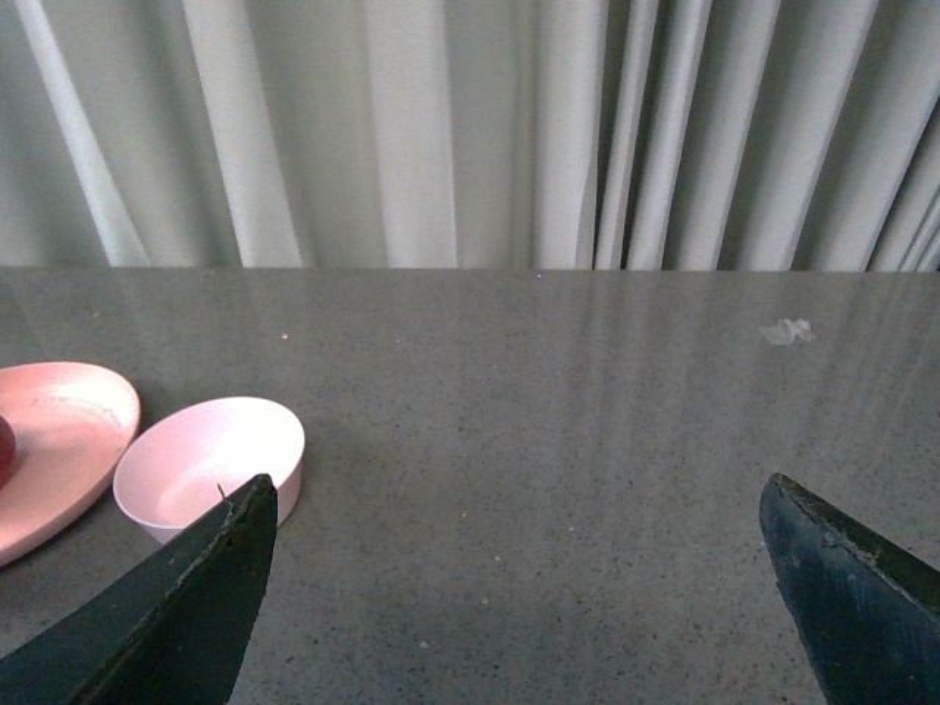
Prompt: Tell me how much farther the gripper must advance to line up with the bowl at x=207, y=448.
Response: The bowl at x=207, y=448 is 259 millimeters ahead.

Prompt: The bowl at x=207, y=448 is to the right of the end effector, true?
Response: no

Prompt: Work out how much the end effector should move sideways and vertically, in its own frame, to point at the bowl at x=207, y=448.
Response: The gripper should go 201 millimeters left and 200 millimeters down.

